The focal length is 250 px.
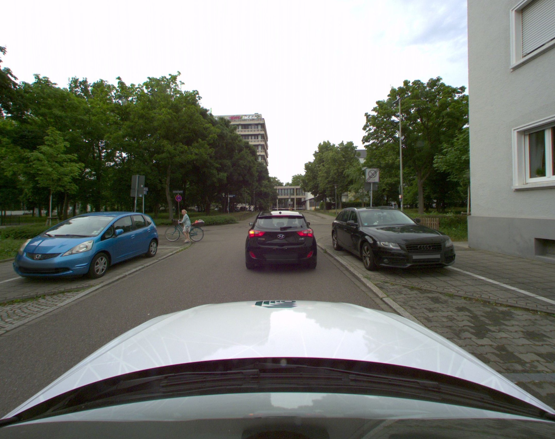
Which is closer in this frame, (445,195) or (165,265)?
(165,265)

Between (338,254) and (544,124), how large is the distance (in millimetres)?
5824

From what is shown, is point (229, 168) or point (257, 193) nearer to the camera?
point (229, 168)

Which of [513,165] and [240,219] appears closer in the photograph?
[513,165]

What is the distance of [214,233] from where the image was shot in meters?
15.8

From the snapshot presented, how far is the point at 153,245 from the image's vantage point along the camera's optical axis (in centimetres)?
846

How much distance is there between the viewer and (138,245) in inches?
293

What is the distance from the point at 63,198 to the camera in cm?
3089

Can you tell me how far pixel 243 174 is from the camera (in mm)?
28719

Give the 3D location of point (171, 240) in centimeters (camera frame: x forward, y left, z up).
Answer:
(1233, 532, -102)

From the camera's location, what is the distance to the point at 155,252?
27.3 ft

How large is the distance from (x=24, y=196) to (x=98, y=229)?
32.8m

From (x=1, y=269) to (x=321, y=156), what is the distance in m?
46.4

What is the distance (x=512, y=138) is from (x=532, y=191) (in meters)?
1.47

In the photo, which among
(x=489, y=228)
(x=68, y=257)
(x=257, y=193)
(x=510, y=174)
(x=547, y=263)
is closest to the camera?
(x=68, y=257)

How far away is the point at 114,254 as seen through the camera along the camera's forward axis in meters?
6.36

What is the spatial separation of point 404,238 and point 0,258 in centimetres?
1108

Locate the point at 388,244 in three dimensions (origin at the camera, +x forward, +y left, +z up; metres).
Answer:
(5.30, -2.31, -0.50)

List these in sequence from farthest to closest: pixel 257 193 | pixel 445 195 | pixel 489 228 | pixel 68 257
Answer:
pixel 257 193
pixel 445 195
pixel 489 228
pixel 68 257

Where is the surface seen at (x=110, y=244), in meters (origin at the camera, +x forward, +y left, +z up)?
(6.16, 4.22, -0.62)

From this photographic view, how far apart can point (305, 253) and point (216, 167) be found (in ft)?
78.8

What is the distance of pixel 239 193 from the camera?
46.6m

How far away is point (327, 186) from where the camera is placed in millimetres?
42368
